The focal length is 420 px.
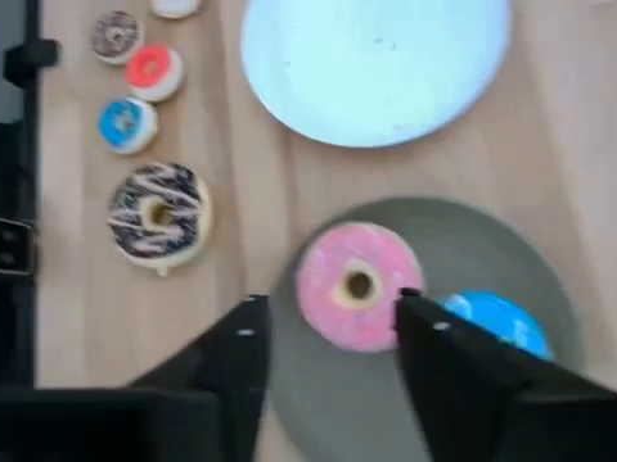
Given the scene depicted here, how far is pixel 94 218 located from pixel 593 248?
374 millimetres

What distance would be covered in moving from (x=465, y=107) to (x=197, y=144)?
0.208 m

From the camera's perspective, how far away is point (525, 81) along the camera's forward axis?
30.8 centimetres

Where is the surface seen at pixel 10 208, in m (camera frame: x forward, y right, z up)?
(0.336, -0.249, 0.019)

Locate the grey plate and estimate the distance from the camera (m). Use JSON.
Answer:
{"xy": [458, 250], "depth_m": 0.284}

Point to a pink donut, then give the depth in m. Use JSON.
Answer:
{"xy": [357, 285], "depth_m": 0.272}

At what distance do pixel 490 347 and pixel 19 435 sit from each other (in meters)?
0.069

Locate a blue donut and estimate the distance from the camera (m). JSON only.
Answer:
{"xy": [496, 321], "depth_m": 0.252}

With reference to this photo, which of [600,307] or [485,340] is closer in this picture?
[485,340]

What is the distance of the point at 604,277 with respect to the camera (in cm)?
27.4

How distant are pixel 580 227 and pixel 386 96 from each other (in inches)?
6.38

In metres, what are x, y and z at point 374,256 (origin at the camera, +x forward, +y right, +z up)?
(0.268, 0.042, -0.016)

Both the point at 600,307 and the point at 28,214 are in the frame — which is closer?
the point at 600,307

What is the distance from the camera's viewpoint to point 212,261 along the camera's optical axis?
1.046ft

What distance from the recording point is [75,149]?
36.1cm

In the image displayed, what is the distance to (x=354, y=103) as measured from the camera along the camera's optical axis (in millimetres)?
323

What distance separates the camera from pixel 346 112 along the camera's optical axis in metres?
0.322

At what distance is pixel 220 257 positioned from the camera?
0.319m

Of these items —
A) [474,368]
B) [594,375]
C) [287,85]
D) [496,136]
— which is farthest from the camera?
[287,85]

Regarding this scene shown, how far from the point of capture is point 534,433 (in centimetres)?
5.4
